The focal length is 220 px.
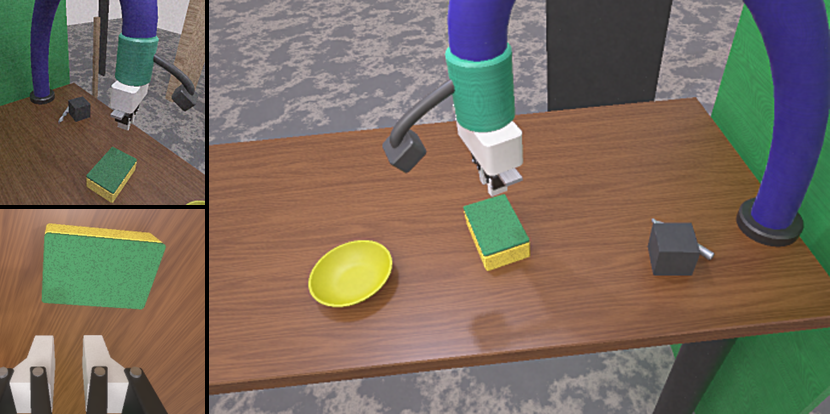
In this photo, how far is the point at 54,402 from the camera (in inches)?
15.19

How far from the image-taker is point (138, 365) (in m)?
0.359

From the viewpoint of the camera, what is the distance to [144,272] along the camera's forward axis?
0.720ft

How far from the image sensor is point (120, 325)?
0.305 m

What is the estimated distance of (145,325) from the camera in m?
0.313

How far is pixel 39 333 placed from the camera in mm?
291

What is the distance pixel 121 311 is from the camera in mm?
292

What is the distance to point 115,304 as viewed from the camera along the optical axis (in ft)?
0.773

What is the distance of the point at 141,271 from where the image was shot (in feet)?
0.717
